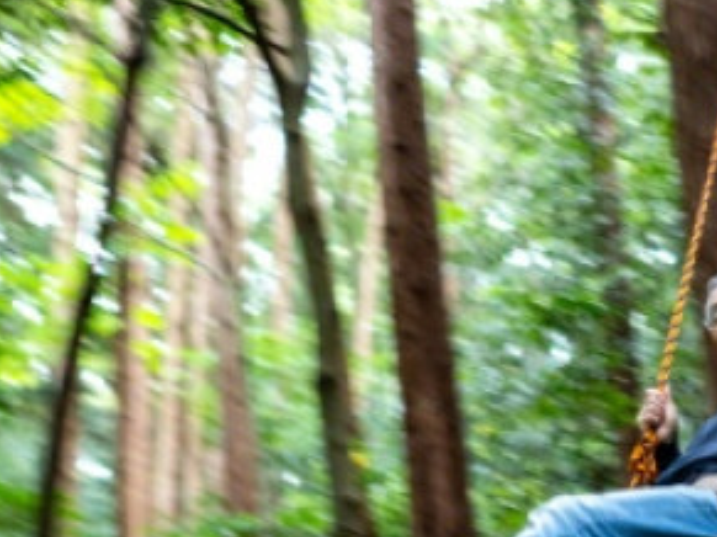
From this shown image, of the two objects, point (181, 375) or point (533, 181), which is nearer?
point (533, 181)

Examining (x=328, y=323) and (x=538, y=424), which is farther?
(x=538, y=424)

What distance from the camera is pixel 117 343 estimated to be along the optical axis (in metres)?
11.8

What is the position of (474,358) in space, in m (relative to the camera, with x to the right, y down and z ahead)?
(0.84, 0.65, 10.65)

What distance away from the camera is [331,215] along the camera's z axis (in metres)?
18.1

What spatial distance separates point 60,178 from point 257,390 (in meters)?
3.00

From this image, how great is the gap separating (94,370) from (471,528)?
8.69m

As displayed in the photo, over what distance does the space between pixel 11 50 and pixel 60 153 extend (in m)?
10.2

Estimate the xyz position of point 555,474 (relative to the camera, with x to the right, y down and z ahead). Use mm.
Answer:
(1196, 1251, 8931)

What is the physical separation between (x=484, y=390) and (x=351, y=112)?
6.39 metres

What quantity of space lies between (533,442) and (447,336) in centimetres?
224

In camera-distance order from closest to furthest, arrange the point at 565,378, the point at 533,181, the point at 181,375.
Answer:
the point at 565,378 → the point at 533,181 → the point at 181,375

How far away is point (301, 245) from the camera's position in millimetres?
3521

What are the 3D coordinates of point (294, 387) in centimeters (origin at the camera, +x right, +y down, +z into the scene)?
(-65, 128, 1609)

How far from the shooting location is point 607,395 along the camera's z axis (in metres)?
7.48

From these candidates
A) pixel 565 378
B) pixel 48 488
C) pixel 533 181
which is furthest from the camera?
pixel 533 181

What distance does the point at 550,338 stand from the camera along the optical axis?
8.76m

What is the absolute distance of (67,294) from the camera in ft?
31.6

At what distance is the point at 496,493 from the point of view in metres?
9.07

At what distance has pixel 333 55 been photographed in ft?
54.0

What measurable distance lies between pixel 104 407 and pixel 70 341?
1958 cm

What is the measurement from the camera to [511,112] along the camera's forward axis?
12140 mm

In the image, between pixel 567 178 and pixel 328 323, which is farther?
pixel 567 178
